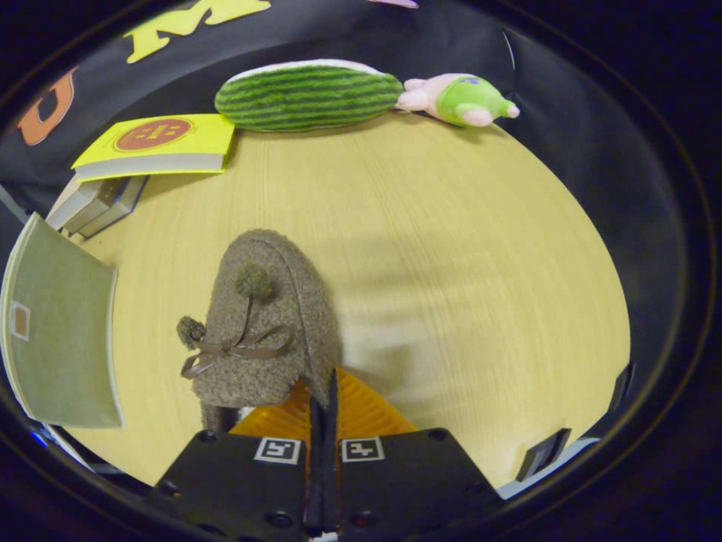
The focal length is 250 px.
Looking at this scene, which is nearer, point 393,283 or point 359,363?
point 359,363

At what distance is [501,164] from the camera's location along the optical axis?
0.976 ft

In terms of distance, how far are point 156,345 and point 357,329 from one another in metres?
0.212

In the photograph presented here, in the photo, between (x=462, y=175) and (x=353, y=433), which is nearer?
(x=353, y=433)

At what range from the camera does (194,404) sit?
156mm

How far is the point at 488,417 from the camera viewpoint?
6.09 inches

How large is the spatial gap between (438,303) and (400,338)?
0.154ft

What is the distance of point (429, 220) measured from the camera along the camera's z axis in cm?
24.3

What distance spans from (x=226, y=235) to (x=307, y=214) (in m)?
0.093

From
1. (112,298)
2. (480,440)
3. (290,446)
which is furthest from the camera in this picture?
(112,298)

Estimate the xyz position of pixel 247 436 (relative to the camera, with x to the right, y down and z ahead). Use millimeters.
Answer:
(-37, 67, 61)

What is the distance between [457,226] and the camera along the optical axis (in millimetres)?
240

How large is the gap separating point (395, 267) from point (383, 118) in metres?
0.323

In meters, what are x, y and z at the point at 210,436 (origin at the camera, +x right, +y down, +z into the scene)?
(-0.051, 0.069, 0.056)

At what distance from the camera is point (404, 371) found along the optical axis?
17.7cm

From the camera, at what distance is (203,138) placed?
0.259m

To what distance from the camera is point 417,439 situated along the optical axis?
0.066 meters

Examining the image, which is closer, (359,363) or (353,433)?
(353,433)

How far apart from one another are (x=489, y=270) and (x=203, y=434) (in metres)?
0.251

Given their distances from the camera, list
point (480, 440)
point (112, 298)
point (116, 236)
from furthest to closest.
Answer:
point (116, 236) → point (112, 298) → point (480, 440)

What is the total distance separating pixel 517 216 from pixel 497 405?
0.769 ft

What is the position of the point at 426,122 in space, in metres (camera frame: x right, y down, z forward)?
(0.126, -0.294, 0.345)

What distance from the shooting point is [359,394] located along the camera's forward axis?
112 millimetres
